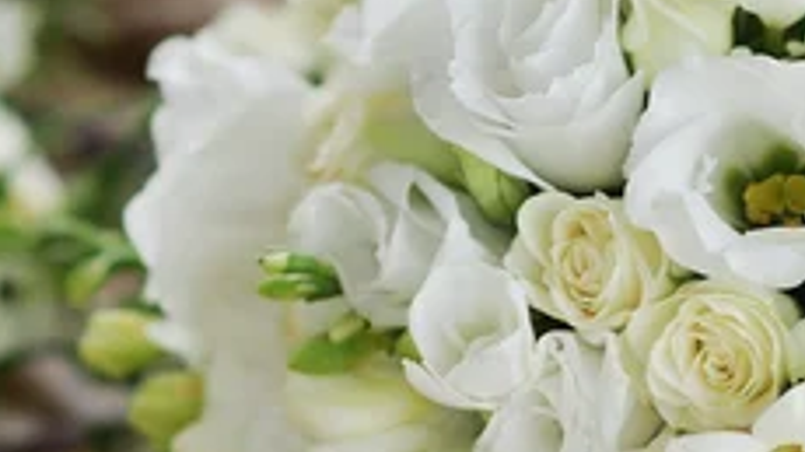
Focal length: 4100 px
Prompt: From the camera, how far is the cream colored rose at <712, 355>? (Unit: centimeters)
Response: It's 74 cm away.

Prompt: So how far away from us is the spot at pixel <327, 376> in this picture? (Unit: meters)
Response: Close to 0.78 m.

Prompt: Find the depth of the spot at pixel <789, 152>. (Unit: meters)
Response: The camera is 0.76 m from the spot at pixel <789, 152>.

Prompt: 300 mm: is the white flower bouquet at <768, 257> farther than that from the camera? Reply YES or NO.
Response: YES

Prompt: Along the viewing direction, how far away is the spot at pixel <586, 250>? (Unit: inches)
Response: The depth is 30 in.

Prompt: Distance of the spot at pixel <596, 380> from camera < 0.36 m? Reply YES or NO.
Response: NO

